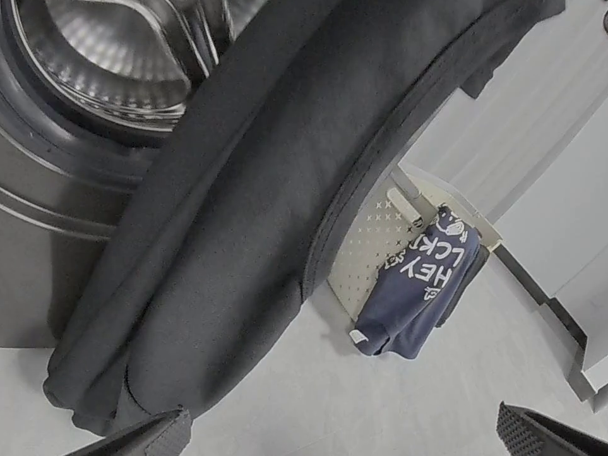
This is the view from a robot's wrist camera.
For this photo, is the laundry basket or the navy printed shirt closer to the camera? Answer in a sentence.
Pretty sure it's the navy printed shirt.
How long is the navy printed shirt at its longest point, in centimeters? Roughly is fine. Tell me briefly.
around 33 cm
